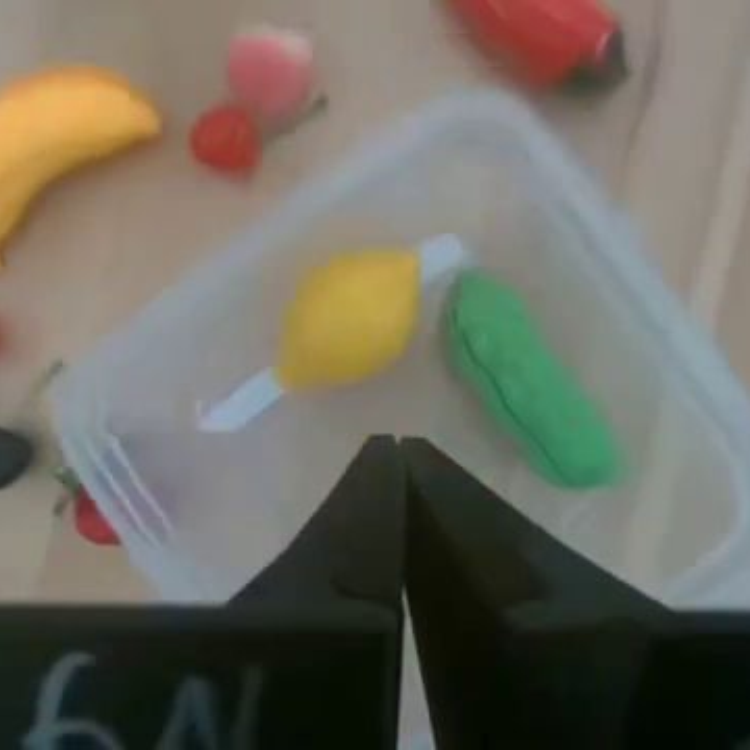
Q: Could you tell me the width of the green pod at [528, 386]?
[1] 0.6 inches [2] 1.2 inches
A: [2] 1.2 inches
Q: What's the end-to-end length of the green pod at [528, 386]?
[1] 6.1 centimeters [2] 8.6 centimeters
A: [2] 8.6 centimeters
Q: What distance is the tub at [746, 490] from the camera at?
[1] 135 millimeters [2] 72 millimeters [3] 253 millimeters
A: [3] 253 millimeters
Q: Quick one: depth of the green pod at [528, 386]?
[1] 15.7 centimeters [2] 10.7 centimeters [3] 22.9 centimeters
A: [3] 22.9 centimeters
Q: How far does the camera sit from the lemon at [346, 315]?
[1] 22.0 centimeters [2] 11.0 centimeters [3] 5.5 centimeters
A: [1] 22.0 centimeters
